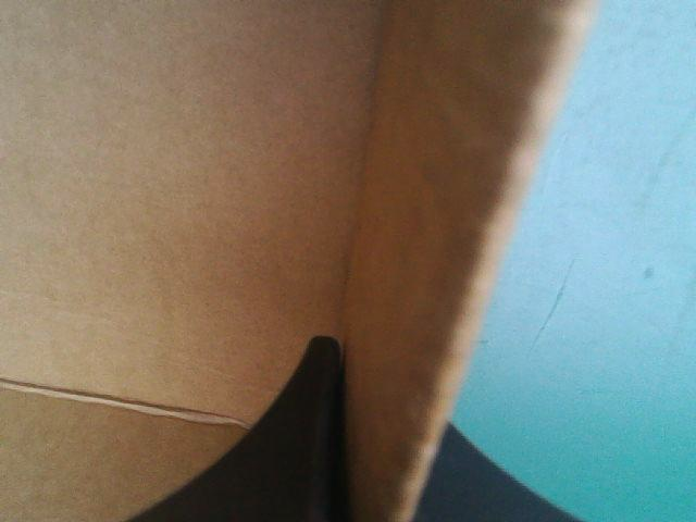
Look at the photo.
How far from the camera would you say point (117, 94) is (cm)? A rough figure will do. The estimated depth of point (117, 94) from the camera is 20cm.
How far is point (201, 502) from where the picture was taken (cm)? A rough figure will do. Looking through the camera, point (201, 502) is about 6cm away.
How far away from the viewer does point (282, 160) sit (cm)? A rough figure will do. Seen from the camera, point (282, 160) lies at a depth of 20cm.
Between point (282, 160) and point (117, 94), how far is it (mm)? Measured in 3D, the distance from point (117, 94) to point (282, 160) is 65mm.
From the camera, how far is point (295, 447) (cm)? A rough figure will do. In this image, the depth of point (295, 447) is roughly 8cm.
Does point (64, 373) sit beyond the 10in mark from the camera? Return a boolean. False
